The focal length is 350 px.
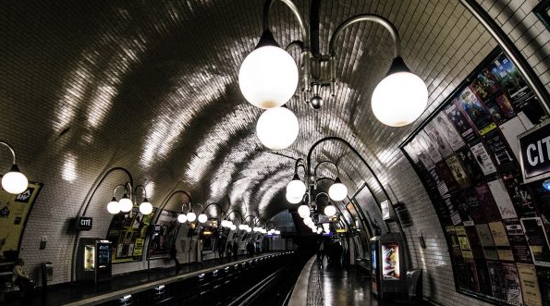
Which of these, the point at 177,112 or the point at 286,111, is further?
the point at 177,112

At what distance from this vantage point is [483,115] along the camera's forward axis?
14.4 feet

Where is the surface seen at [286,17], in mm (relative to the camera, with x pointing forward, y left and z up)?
(6314, -210, 2409)

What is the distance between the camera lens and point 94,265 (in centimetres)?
1227

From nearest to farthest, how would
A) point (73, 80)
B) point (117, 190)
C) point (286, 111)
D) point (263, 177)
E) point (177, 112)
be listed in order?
point (286, 111)
point (73, 80)
point (177, 112)
point (117, 190)
point (263, 177)

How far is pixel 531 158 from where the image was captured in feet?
9.83

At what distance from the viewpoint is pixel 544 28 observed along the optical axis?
2900 mm

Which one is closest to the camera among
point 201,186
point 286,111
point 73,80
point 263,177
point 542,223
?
point 286,111

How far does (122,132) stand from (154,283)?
4529 millimetres

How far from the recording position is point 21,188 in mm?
6180

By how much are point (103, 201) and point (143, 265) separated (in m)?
5.81

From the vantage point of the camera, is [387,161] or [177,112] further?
[177,112]

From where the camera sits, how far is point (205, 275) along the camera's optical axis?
51.3ft

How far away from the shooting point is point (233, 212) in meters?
28.9

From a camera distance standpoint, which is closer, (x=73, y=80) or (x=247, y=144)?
(x=73, y=80)

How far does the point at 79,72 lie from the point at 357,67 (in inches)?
222

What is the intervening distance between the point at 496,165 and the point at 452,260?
2.86m

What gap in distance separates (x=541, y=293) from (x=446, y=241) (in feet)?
8.04

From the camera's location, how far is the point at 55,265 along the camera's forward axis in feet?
38.1

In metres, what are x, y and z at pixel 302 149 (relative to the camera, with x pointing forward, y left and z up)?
(14.87, -1.21, 0.14)

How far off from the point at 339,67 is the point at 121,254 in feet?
43.4

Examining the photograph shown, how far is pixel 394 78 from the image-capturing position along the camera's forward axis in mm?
2151

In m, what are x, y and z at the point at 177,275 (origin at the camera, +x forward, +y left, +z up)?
(14.01, 3.97, -4.98)
